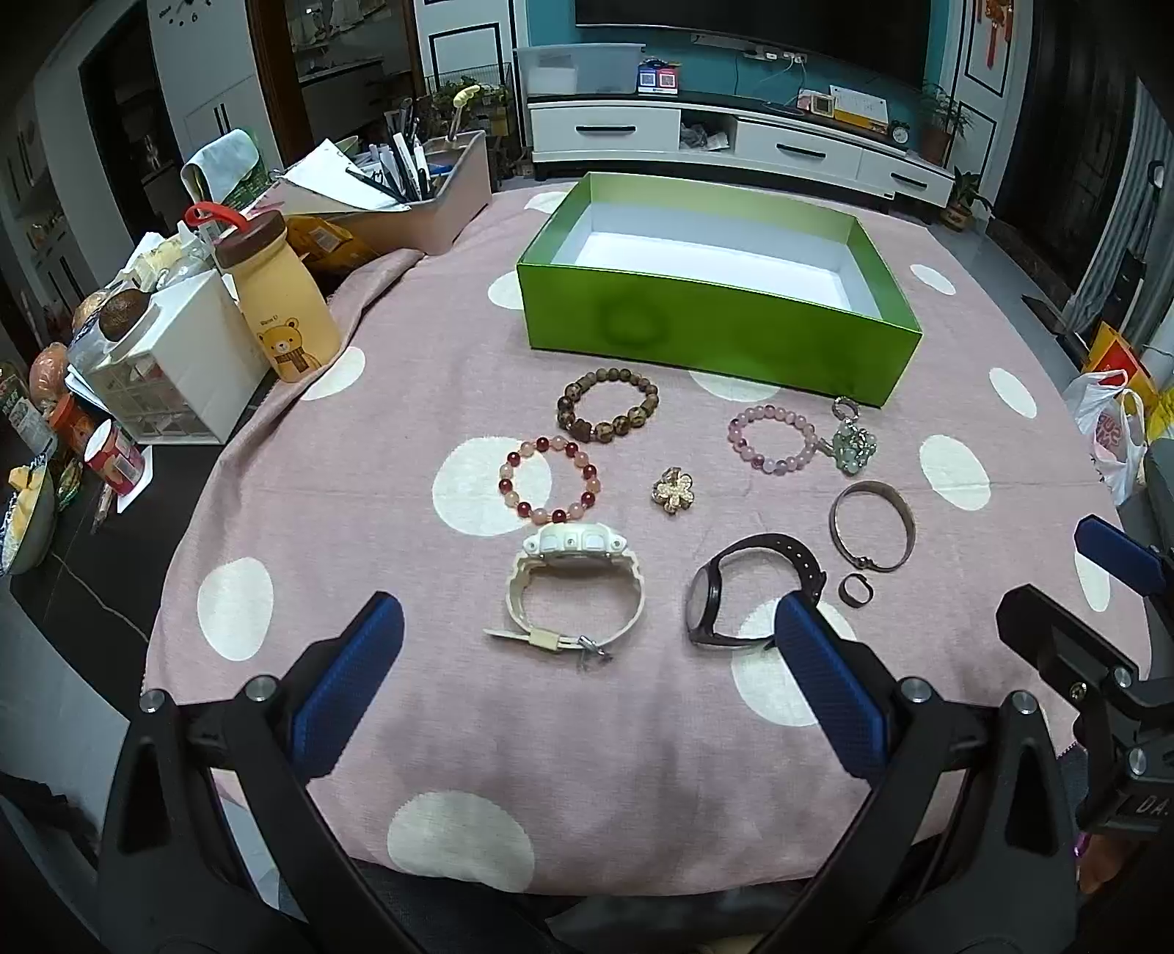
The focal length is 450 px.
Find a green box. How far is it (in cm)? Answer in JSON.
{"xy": [674, 282], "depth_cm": 25.4}
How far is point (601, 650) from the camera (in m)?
0.20
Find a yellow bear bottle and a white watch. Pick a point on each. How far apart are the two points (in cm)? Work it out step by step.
Yellow bear bottle: pixel (283, 306), depth ≈ 27.6 cm
White watch: pixel (560, 541), depth ≈ 19.7 cm
Gap in the image plane ≈ 27.3 cm
Depth gap = 27.6 - 19.7 = 7.9 cm
Distance = √(gap in the image plane² + depth gap²) = √(27.3² + 7.9²) = 28.4 cm
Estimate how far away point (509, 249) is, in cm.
42.5
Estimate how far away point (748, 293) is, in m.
0.24
